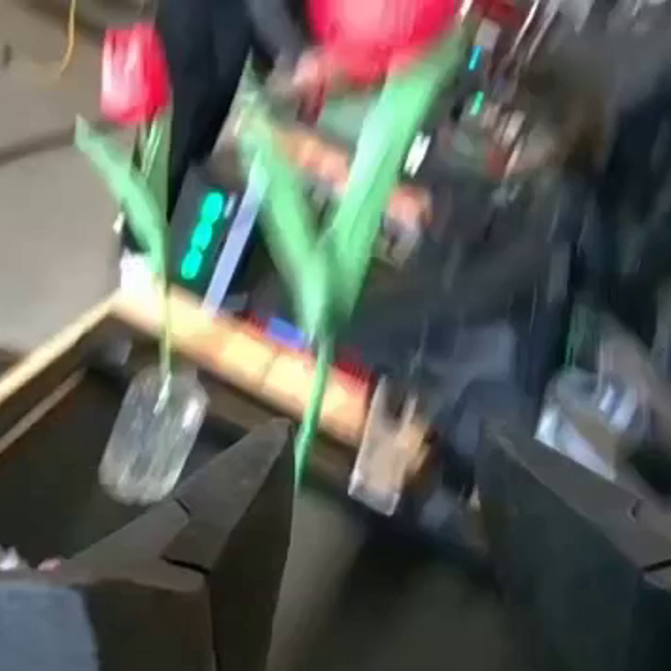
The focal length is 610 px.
Moving straight along its axis, the tool tip reaches the level of the red tulip near column 133, row 53 after 27.7 cm.
For a straight-on approach to the red tulip near column 133, row 53, shift the end effector 12.5 cm to the left and 9.2 cm up.
